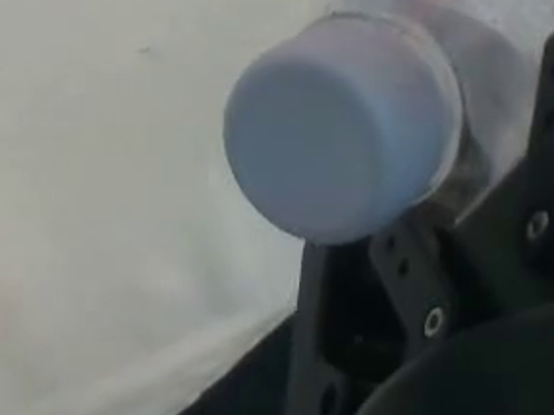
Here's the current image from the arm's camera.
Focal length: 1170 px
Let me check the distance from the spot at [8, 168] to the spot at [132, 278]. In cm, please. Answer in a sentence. Going straight from the spot at [8, 168] to the spot at [132, 278] covers 18.7 cm.
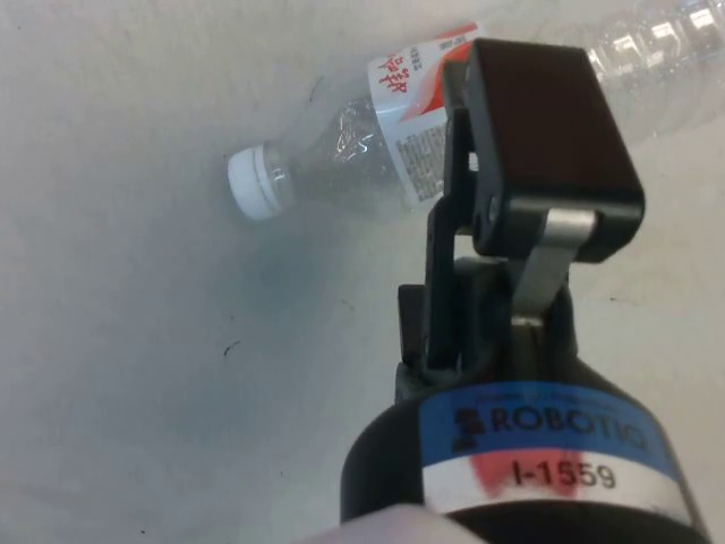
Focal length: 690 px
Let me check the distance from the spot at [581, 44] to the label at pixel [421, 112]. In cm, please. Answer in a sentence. Going straight from the spot at [581, 44] to the label at pixel [421, 112] covers 6.2 cm.
